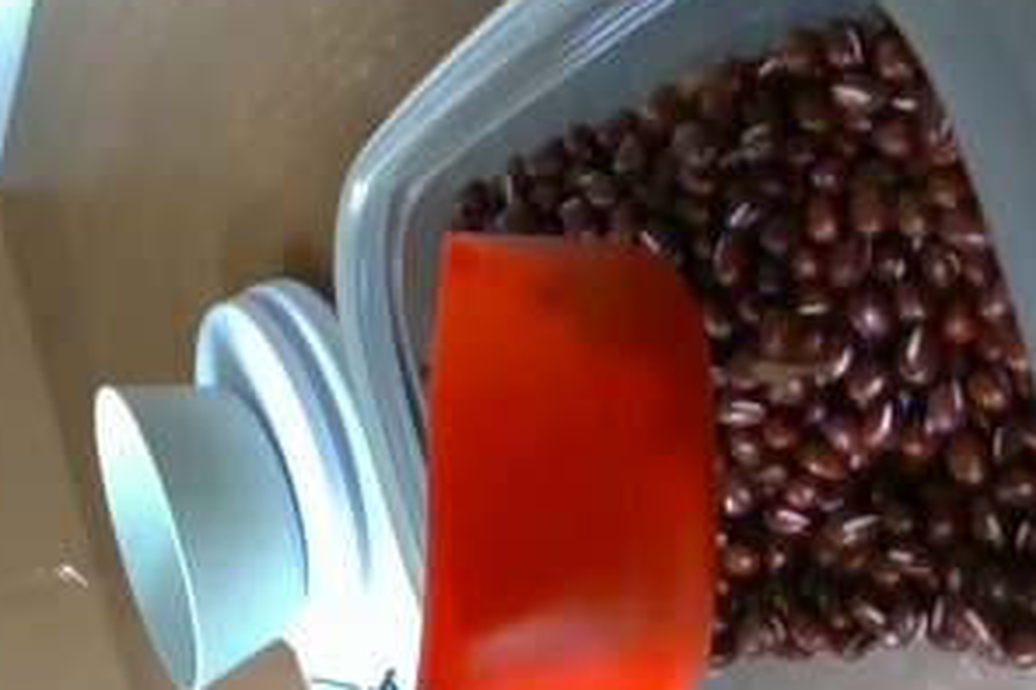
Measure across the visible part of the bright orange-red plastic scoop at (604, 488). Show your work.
Real span ≈ 3.1 cm
Edges: (430, 484), (713, 492)
Span in pixels = sqrt((713 - 430)^2 + (492 - 484)^2) = 283 px
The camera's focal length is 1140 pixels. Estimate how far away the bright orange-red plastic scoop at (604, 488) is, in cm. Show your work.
Distance from the camera = focal length * real span / span in pixels = 1140 * 3.1 / 283 = 12.5 cm
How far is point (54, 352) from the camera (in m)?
1.119
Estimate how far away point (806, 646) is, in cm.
17.8
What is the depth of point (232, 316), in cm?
43.4
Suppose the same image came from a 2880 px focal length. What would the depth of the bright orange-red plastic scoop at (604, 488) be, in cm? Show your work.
Distance from the camera = focal length * real span / span in pixels = 2880 * 3.1 / 283 = 31.5 cm
